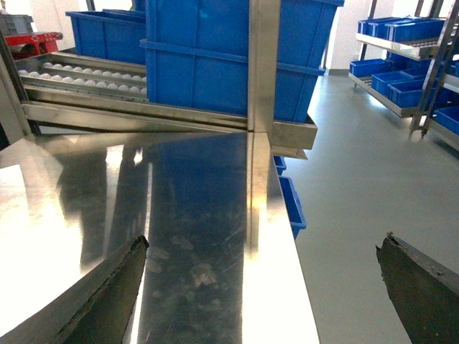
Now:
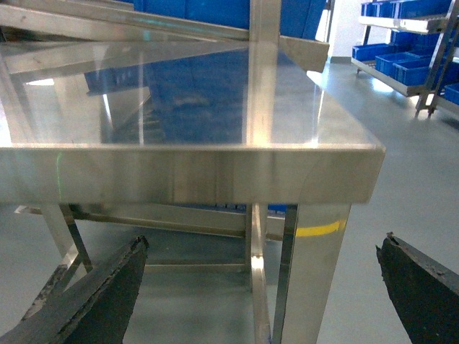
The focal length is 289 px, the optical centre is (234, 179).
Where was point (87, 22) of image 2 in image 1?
[108, 117]
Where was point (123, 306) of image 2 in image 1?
on the gripper
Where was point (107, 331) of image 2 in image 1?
on the gripper
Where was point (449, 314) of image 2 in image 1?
on the gripper
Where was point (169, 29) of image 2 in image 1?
[178, 118]
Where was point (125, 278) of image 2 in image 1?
on the gripper
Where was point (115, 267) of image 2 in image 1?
on the gripper
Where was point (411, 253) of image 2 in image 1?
on the gripper
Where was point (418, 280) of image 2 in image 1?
on the gripper
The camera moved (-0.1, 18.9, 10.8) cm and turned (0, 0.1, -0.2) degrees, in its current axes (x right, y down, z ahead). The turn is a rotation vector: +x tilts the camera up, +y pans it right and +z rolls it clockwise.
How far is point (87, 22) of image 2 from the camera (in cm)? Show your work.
In image 1: (108, 117)
Lens distortion: small
Corrected for the turn = (108, 117) rotated by (0, -0.1, 0.2) degrees = (108, 117)
Parallax in y = 117 - 22 = 95 px
Pixels from centre = 117 - 179 = -62 px
Depth = (focal length · move down - pixels from centre · move ahead) / parallax = (289 · 18.9 - (-62) · 10.8) / 95 = (5462.1 - (-669.6)) / 95 = 6131.7 / 95 = 64.5 cm
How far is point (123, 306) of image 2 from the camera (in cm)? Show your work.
In image 1: it moves with the camera, so can't triangulate
Estimated depth ≈ 8.7 cm
